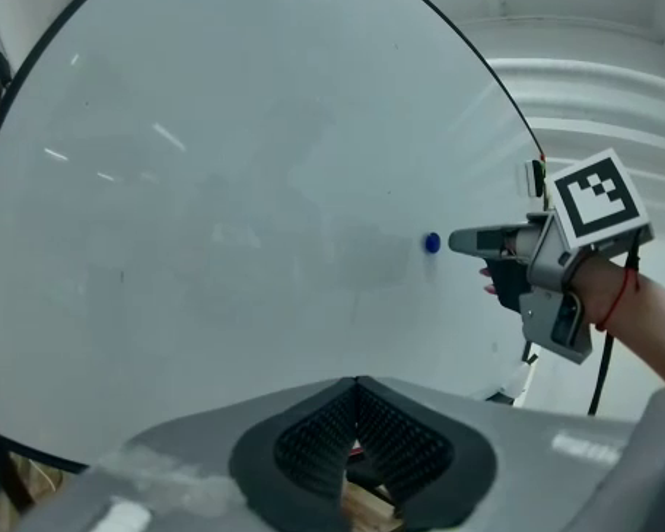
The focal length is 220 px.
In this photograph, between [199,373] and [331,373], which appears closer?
[199,373]

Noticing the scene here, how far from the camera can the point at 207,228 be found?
0.581 feet

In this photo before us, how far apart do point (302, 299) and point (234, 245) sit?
0.084m

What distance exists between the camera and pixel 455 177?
319mm

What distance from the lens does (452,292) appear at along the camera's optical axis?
0.333 m

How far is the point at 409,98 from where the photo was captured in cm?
26.4

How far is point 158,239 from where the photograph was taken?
160 mm

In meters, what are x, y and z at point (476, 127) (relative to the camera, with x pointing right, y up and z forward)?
(0.289, 0.284, 0.350)

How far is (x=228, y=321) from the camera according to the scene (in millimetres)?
191

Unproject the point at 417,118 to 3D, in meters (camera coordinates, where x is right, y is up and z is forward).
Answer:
(0.123, 0.219, 0.274)

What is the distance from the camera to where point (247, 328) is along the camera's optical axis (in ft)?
0.652

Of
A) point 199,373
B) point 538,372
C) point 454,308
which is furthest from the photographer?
point 538,372

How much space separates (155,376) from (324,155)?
10.78 inches

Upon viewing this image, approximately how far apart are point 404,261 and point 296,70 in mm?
263

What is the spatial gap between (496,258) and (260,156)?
0.250m

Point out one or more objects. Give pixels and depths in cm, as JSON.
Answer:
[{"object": "magnet", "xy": [432, 242], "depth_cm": 29.2}]

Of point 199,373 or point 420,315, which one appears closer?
point 199,373

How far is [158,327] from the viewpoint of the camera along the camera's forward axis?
0.164m
